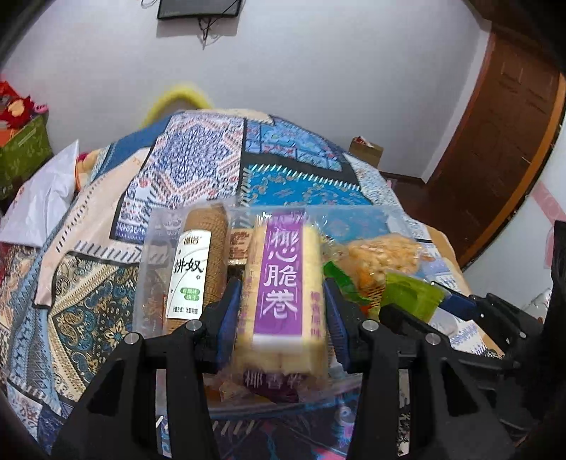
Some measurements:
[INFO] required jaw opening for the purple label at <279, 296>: 2.1 cm
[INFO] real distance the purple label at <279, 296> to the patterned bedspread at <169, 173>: 27.2 cm
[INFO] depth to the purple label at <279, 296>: 9.8 cm
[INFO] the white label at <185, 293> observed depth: 11.2 cm
